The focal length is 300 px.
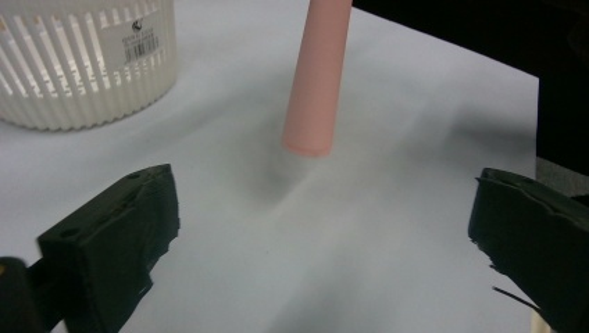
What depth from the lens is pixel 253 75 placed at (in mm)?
320

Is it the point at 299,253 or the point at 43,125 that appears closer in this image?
the point at 299,253

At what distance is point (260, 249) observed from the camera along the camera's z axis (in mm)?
179

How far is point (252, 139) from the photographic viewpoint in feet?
0.810

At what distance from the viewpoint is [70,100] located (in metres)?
0.201

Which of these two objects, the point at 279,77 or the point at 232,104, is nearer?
the point at 232,104

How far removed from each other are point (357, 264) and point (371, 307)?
25mm

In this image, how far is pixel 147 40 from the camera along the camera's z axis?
21.7 cm

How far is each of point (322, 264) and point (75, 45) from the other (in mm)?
199

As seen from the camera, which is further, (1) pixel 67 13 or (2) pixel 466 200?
(2) pixel 466 200

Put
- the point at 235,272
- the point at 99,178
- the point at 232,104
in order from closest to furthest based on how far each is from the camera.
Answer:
the point at 235,272 → the point at 99,178 → the point at 232,104

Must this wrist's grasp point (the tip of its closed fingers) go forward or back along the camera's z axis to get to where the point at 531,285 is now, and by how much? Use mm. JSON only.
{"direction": "back", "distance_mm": 43}

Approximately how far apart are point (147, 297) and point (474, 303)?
183mm

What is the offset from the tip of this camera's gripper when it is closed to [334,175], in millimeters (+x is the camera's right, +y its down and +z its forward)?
(21, -1, 120)

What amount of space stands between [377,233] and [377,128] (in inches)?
4.79

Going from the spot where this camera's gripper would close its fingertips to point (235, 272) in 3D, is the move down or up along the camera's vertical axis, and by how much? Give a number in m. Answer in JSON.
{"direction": "down", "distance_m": 0.051}

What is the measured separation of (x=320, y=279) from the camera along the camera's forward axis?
0.172 meters

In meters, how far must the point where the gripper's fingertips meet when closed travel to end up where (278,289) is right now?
0.080

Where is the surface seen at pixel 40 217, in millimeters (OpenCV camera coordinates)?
(-144, 29, 170)

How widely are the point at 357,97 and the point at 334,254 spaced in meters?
0.193

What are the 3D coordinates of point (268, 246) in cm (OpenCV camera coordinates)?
(-1.6, 4.8, 18.1)

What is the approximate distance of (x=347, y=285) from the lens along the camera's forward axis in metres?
0.172

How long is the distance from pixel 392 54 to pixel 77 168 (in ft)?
1.288

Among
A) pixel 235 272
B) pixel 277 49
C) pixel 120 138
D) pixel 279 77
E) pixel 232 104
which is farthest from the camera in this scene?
pixel 277 49

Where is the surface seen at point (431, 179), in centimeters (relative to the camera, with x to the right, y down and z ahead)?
(11.3, 1.1, 24.9)

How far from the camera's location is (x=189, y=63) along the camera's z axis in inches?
12.49

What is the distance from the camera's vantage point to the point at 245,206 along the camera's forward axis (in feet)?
0.653
